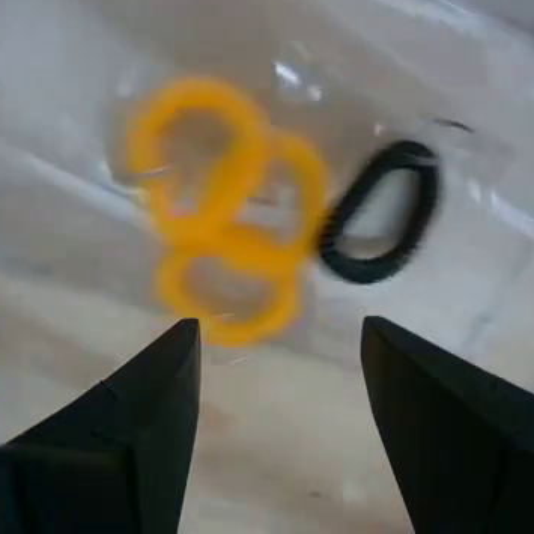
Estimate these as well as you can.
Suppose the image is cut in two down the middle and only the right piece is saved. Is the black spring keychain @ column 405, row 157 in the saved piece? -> Yes.
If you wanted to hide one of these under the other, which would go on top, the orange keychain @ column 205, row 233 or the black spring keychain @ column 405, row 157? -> The orange keychain.
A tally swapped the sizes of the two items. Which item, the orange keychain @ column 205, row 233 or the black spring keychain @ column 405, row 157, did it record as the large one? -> The black spring keychain.
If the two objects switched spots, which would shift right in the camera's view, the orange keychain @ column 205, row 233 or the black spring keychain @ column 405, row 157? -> The orange keychain.
